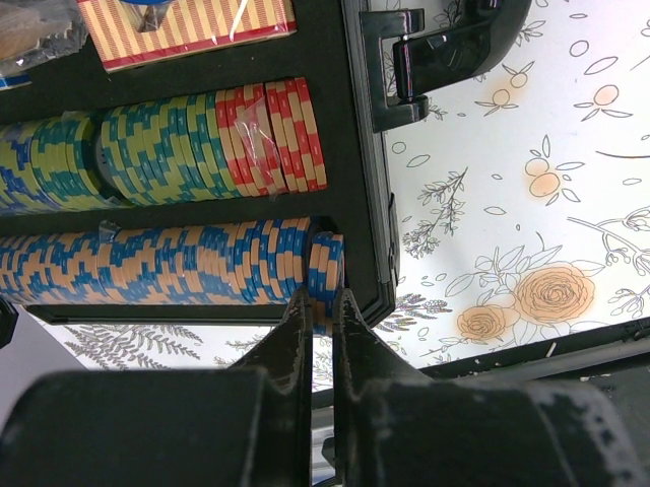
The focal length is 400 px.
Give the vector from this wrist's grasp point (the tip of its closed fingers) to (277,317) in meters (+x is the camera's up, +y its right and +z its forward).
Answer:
(-0.015, -0.023, 0.039)

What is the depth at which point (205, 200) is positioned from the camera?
0.161 metres

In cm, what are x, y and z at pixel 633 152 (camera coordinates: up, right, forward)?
(3.9, 12.9, 16.8)

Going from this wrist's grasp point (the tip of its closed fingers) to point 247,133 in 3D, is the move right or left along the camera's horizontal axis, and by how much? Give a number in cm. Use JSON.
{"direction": "left", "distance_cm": 2.5}

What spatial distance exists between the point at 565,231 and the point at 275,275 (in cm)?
14.2

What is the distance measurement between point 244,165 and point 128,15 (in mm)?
55

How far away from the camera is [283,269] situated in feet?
0.502

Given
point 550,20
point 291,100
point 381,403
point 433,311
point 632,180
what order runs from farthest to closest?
point 433,311, point 632,180, point 550,20, point 291,100, point 381,403

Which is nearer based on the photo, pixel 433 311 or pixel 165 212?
pixel 165 212

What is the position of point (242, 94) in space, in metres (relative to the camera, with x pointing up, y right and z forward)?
(0.049, -0.029, 0.130)

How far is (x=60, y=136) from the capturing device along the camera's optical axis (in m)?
0.145

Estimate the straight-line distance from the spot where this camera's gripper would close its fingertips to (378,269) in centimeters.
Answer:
2.7

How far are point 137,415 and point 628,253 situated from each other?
0.744 feet

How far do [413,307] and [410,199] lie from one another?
0.070 metres

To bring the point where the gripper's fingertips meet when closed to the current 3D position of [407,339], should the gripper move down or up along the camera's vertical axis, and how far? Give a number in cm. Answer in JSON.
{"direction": "down", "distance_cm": 4.0}

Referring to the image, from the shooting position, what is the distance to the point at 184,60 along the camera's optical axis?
5.15 inches

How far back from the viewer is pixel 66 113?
0.139 m

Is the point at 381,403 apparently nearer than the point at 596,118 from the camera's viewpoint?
Yes

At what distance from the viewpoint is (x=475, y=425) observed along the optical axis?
0.031 m

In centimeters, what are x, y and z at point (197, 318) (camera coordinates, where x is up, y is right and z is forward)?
(-3.7, -6.7, 20.0)

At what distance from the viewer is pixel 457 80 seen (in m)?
0.139

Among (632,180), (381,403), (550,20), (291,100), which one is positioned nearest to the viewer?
(381,403)

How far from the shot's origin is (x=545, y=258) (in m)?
0.202

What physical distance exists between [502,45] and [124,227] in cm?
17.0

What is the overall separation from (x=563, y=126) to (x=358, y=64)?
0.102 metres

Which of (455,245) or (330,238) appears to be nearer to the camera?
(330,238)

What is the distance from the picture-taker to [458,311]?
230mm
